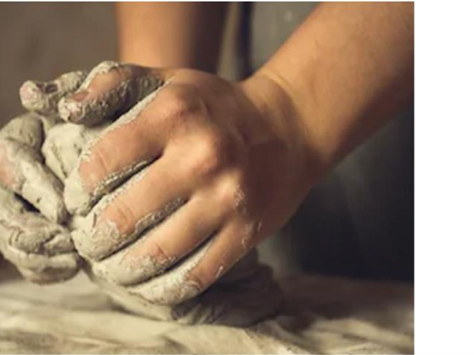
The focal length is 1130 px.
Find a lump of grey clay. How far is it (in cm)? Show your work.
Location: (137, 297)
Endpoints: (23, 101), (252, 323)
Apparent span = √((252 - 23)² + (323 - 101)²) = 319 px
Physical span ≈ 15.0 cm
Depth = focal length · physical span / apparent span = 1130 · 15.0 / 319 = 53.1 cm
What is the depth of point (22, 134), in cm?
52.4
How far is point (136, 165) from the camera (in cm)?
48.6
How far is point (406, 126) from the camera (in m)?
0.701
